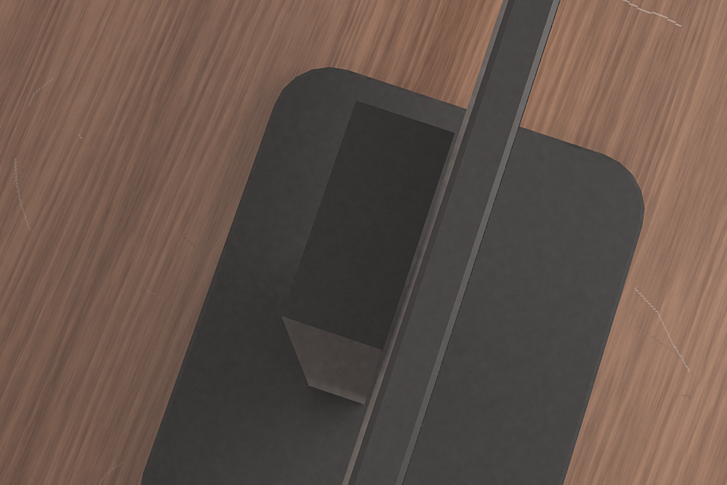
the spot at pixel x=464, y=175 depth value (centimetres)	22
depth reading for the spot at pixel x=495, y=384 (centimetres)	59
the spot at pixel x=207, y=74 depth (centimetres)	62
range the spot at pixel x=464, y=175 to the spot at pixel x=583, y=245 (centimetres)	39
estimated depth of the spot at pixel x=535, y=349 (centimetres)	60
viewer distance to the spot at pixel x=476, y=391 (centimetres)	59
lens-to-spot at pixel x=583, y=245 distance (centimetres)	60
